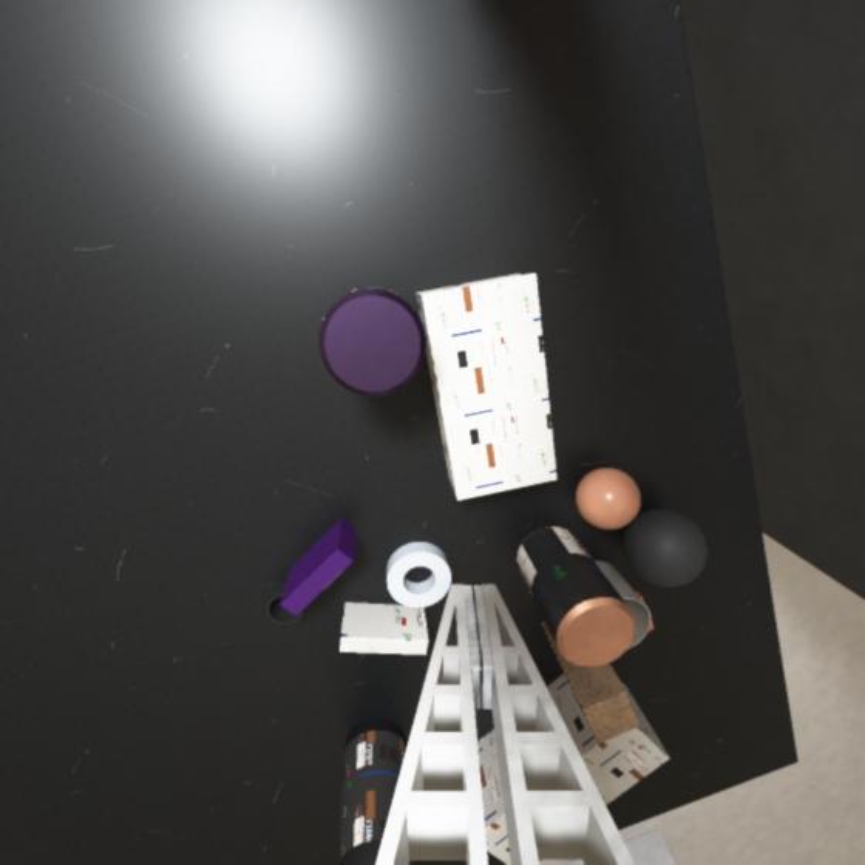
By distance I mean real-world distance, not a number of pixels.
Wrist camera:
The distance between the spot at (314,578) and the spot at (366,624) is 8.6 centimetres.
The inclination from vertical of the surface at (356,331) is 90 deg.
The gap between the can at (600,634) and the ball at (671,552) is 3.4 centimetres.
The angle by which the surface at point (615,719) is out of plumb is 90 deg.
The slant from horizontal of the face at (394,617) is 90 deg.
